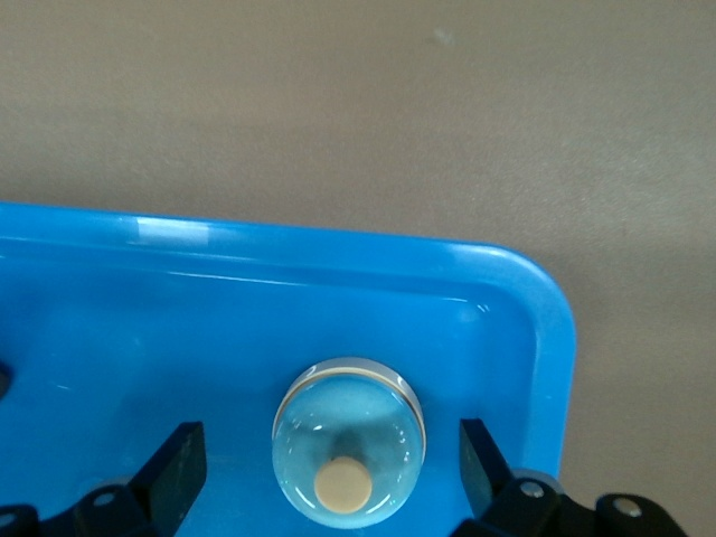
Identify whichever of the blue tray seen at (x=335, y=239) and the point at (x=420, y=342) lies farther from the camera. the point at (x=420, y=342)
How far off is the bell seen at (x=348, y=443) from whoever took this picture? ~15.3cm
What's the distance from my viewpoint to the point at (x=53, y=492)? ~19.9cm
How far off is the point at (x=187, y=26) from whoever took this picture? ~17.8cm
Would you say the point at (x=397, y=121) sits under 7cm away from the camera? Reply YES or NO. NO
What's the as-the-crow-flies distance from the blue tray seen at (x=335, y=239) to the bell seen at (x=348, y=443)? ~7.2cm
What distance separates the point at (x=114, y=348) from the camera? ~19.0cm
